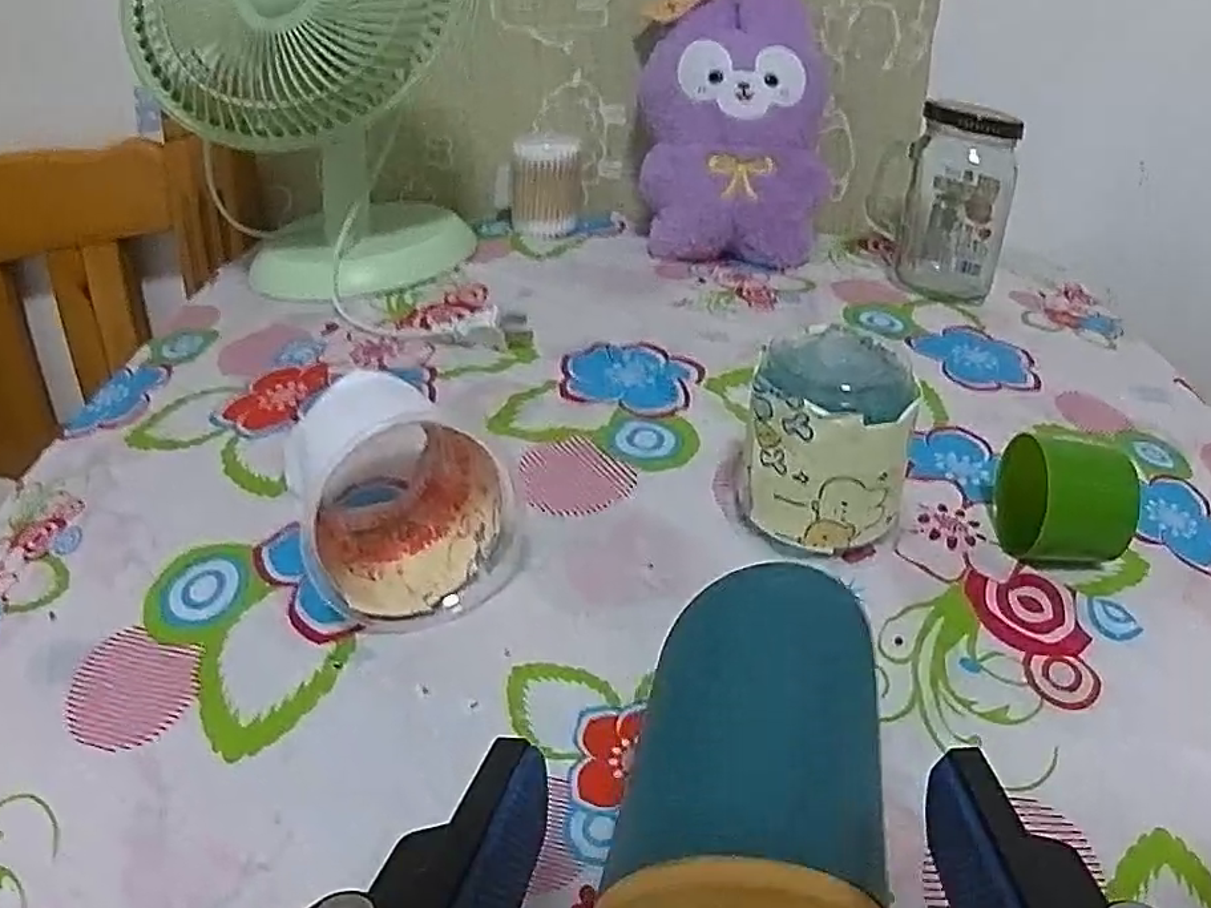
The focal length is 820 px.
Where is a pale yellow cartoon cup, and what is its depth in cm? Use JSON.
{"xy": [830, 446], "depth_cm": 28.5}
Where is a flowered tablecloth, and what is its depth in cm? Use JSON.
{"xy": [404, 719], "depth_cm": 23.7}
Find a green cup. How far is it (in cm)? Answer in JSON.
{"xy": [1064, 496], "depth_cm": 30.0}
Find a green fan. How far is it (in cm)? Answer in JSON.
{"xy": [297, 13], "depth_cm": 33.5}
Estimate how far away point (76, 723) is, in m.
0.21
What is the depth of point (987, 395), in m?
0.45
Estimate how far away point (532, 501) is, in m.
0.33
